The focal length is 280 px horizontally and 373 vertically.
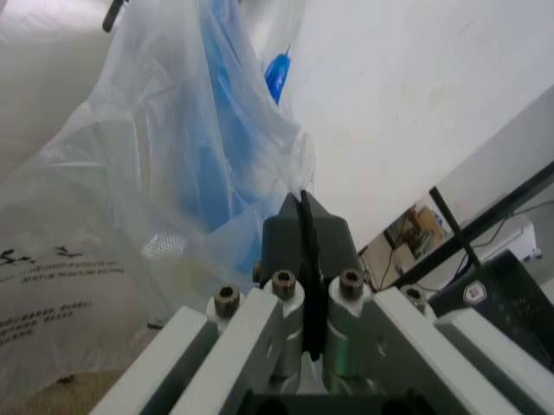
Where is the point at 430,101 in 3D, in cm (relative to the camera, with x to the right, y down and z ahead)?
(24.8, -12.9, 44.7)

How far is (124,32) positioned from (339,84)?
0.865 feet

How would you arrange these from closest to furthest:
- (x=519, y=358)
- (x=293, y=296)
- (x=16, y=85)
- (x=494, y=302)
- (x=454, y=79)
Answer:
1. (x=519, y=358)
2. (x=293, y=296)
3. (x=16, y=85)
4. (x=454, y=79)
5. (x=494, y=302)

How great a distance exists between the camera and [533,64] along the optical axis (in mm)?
466

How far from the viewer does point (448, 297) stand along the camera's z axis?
2.215ft

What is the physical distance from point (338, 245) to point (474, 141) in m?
0.579

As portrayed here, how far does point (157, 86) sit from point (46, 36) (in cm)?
8.2

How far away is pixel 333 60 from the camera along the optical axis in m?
0.356

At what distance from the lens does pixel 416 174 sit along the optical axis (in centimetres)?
54.5

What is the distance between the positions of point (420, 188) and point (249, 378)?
0.598 meters

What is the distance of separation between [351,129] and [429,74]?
127mm

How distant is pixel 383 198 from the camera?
0.559 m

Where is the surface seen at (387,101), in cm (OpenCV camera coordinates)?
(16.8, -12.1, 42.0)

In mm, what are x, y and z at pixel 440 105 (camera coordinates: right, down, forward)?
(270, -127, 458)

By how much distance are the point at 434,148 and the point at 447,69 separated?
126 millimetres

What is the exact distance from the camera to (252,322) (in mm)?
73

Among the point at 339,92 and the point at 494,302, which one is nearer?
the point at 339,92

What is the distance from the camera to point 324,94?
380mm

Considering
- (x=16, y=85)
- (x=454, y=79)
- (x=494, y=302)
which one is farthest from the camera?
(x=494, y=302)

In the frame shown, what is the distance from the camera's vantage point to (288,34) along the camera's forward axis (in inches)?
12.60

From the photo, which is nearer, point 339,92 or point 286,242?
point 286,242

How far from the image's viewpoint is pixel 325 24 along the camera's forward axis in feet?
1.070

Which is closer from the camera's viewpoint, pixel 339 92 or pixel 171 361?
pixel 171 361
